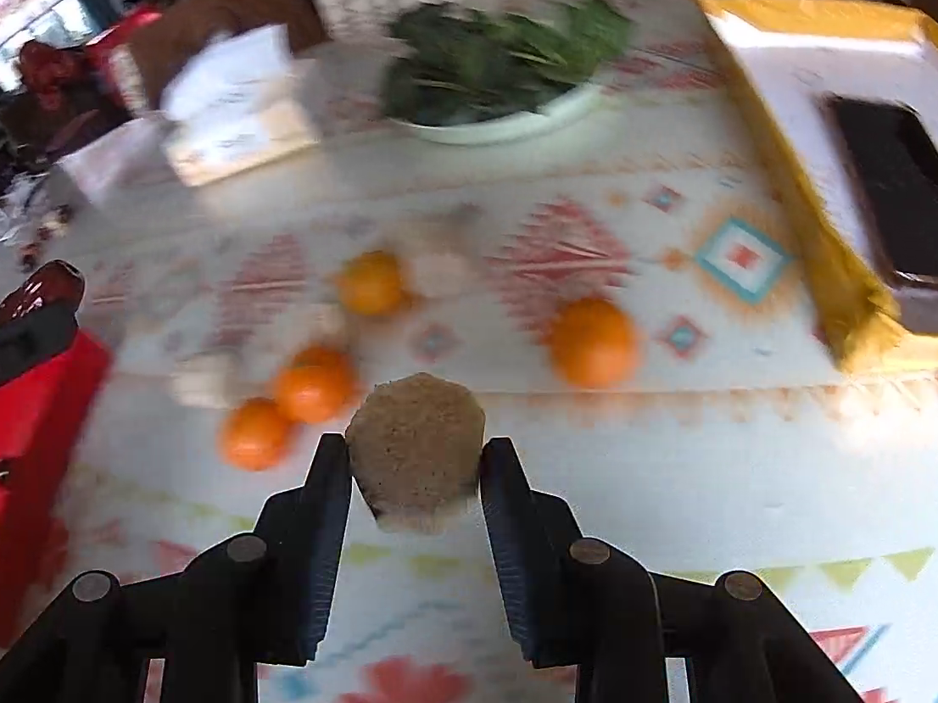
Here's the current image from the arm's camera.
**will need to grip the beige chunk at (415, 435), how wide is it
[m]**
0.029 m

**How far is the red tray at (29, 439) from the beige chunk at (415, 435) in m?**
0.294 m

